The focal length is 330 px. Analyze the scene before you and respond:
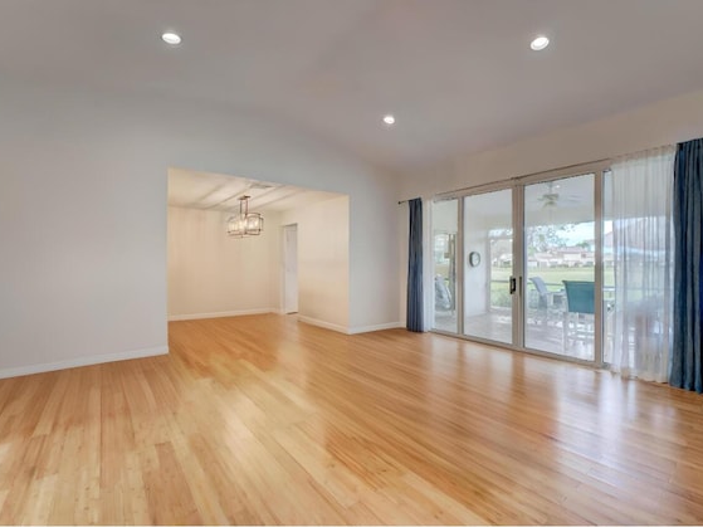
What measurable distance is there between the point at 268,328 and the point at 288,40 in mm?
4729

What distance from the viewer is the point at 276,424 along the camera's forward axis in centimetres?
259

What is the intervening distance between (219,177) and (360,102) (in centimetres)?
228

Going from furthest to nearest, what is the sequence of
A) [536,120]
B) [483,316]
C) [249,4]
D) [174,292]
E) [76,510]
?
[174,292] > [483,316] > [536,120] > [249,4] > [76,510]

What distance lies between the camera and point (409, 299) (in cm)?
620

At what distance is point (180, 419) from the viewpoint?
2.68 metres

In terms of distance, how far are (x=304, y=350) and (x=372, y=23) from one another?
13.1 feet

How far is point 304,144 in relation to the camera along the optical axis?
5465 mm

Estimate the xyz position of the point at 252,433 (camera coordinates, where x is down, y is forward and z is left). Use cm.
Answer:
(124, 245, 72)

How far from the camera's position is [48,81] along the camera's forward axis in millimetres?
3793

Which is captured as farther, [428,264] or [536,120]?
[428,264]

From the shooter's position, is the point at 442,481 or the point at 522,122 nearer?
the point at 442,481

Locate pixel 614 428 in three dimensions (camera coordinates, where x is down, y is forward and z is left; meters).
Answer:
(1.26, 2.52, -2.01)

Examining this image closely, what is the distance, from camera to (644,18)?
2647 mm

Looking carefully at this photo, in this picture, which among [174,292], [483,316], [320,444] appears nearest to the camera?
[320,444]

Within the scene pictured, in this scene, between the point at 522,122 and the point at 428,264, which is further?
the point at 428,264

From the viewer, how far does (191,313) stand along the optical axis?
758 cm

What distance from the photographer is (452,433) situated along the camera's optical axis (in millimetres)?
2448

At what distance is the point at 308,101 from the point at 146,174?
2327mm

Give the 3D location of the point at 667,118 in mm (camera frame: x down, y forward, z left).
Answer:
(-1513, 3448, -3307)

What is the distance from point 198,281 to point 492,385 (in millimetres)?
6575

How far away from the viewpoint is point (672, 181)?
3.41 m

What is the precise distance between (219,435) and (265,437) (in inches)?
13.4
